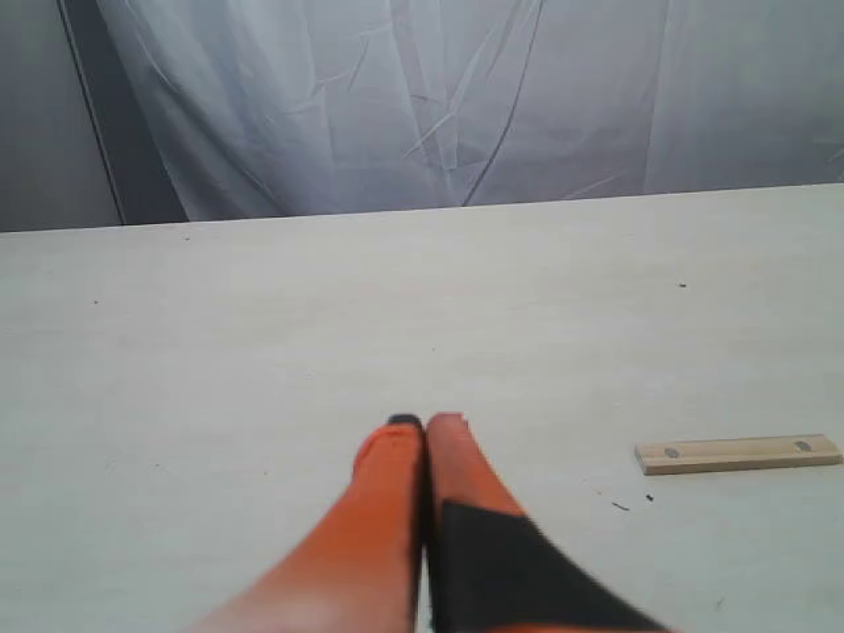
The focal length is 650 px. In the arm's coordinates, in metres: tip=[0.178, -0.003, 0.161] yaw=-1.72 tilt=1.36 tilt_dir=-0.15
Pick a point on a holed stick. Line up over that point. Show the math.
Holed stick: pixel (737, 454)
Spot straight below the gripper: below the picture
Offset right in the picture ≈ 0.177 m
Offset up in the picture ≈ 0.177 m
Picture right, in the arm's axes = (cos(yaw), sin(yaw)) = (cos(-1.72), sin(-1.72)) = (-0.149, -0.989)
Picture up, in the arm's axes = (-sin(yaw), cos(yaw)) = (0.989, -0.149)
Move = offset right × picture right + offset up × picture up = 0.177 × (-0.149, -0.989) + 0.177 × (0.989, -0.149) = (0.149, -0.201) m
New position = tip + move = (0.178, -0.003) + (0.149, -0.201) = (0.327, -0.204) m
Length of the move = √(0.149² + (-0.201)²) = 0.250 m
Already lined up (within 0.02 m)? 0.250 ≥ 0.02, so no
